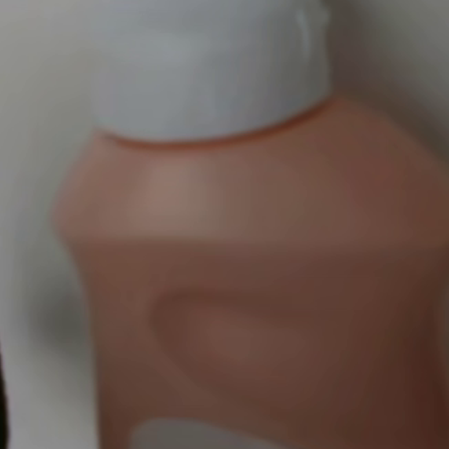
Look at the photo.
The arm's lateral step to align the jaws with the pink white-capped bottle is 8 mm to the left.
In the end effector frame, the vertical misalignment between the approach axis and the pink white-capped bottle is 22 mm up.
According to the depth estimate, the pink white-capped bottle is 105 mm from the camera.
